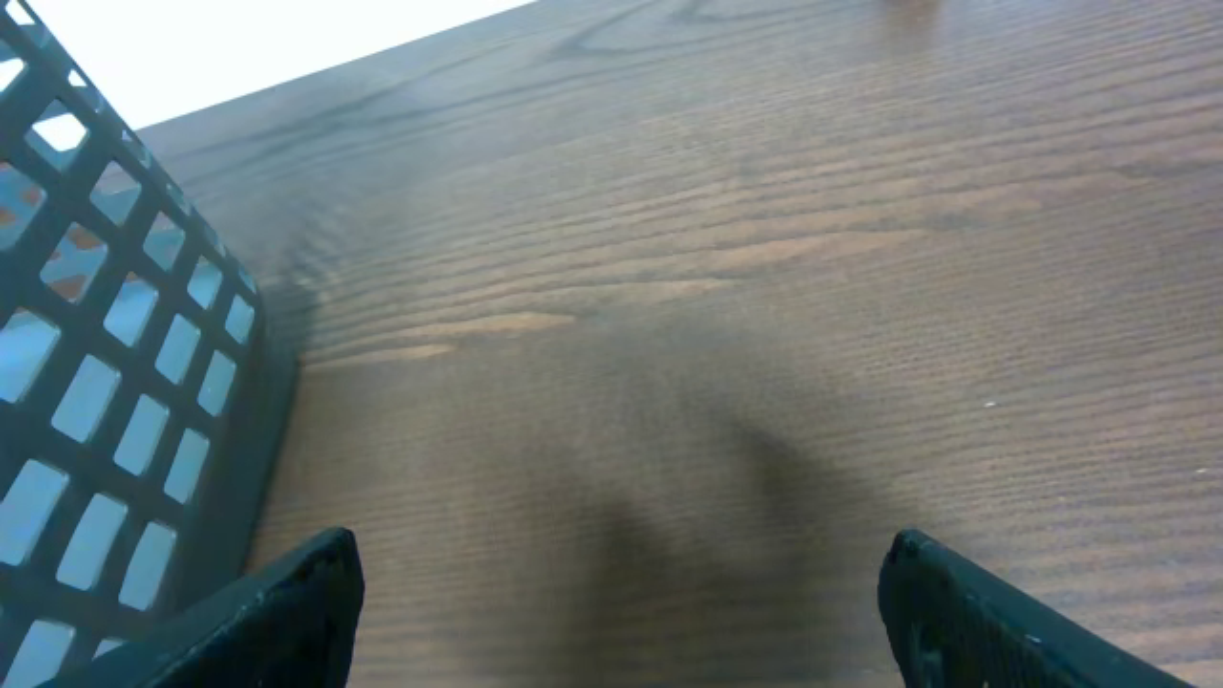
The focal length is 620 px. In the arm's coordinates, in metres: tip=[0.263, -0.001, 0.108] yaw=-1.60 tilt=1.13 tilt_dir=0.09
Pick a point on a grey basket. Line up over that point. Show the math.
Grey basket: pixel (146, 369)
Spot straight below the gripper: below the image
Offset right in the image ≈ -0.170 m
Offset up in the image ≈ 0.088 m
Image right, in the arm's axes = (cos(yaw), sin(yaw)) = (cos(-1.60), sin(-1.60)) = (-0.029, -1.000)
Image up, in the arm's axes = (-sin(yaw), cos(yaw)) = (1.000, -0.029)
Move = offset right × image right + offset up × image up = -0.170 × (-0.029, -1.000) + 0.088 × (1.000, -0.029) = (0.093, 0.167) m
New position = tip + move = (0.263, -0.001) + (0.093, 0.167) = (0.356, 0.166) m
Distance to move = √(0.093² + 0.167²) = 0.191 m
Already lined up (within 0.02 m)? 0.191 ≥ 0.02, so no
